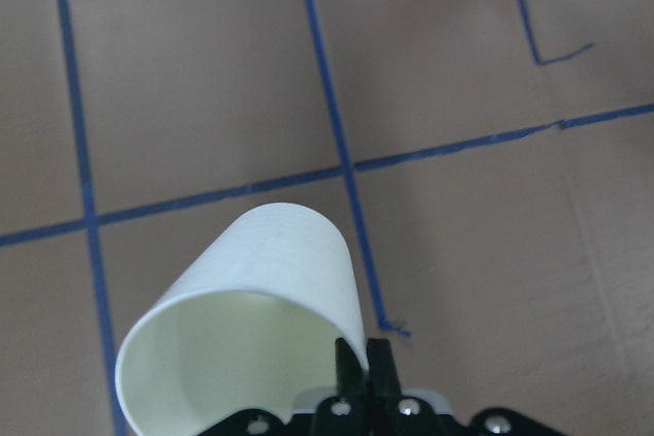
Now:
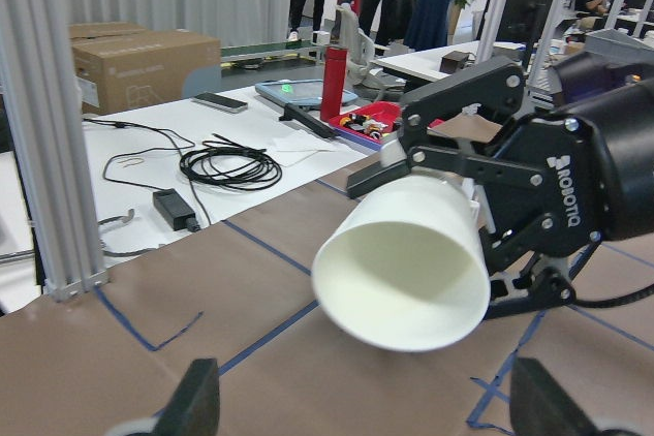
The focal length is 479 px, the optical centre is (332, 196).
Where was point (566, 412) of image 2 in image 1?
on the gripper
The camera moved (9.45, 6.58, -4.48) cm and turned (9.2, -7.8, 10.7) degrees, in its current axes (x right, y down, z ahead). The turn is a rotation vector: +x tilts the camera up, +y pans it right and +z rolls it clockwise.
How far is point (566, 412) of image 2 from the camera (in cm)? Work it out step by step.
Match in image 1: it moves with the camera, so can't triangulate
Estimated depth ~ 11.4 cm
